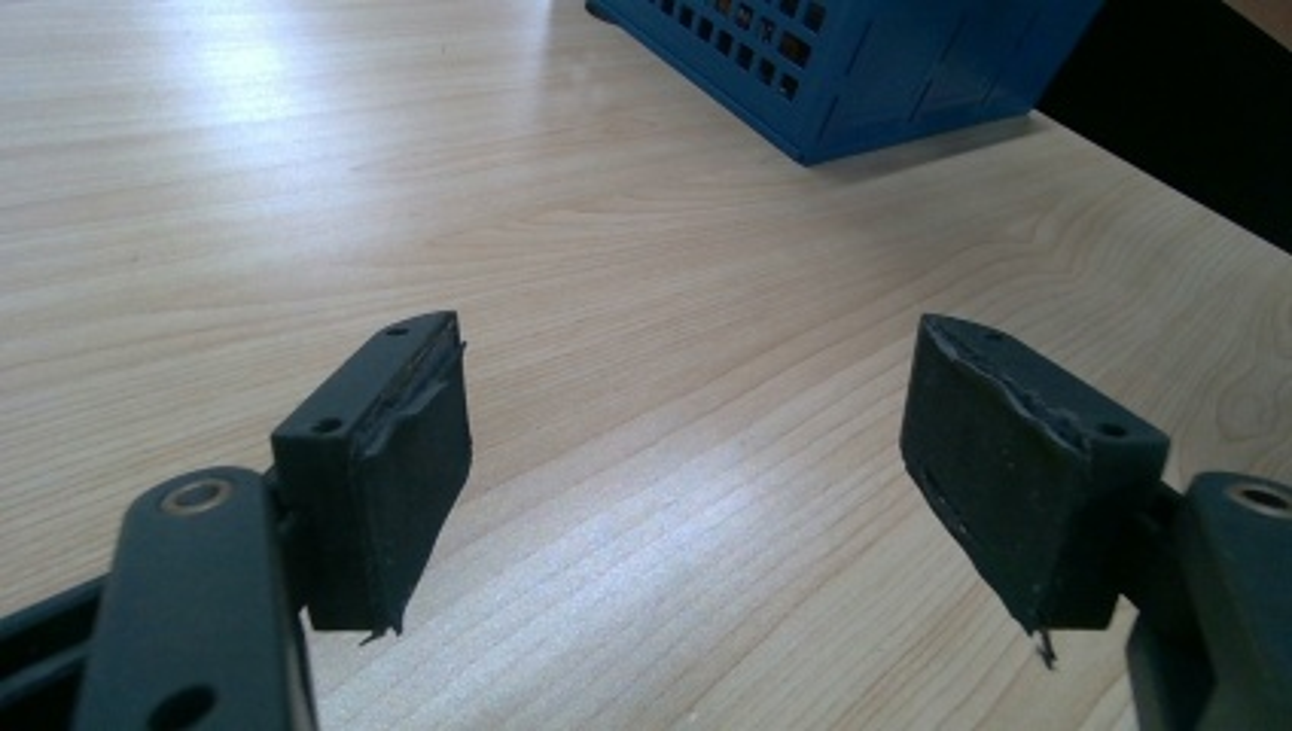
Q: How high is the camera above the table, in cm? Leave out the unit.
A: 16.4
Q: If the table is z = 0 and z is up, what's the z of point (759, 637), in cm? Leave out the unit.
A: 0.0
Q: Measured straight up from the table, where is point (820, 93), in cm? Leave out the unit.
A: 3.7
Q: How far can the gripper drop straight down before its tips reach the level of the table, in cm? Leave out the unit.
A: 9.1
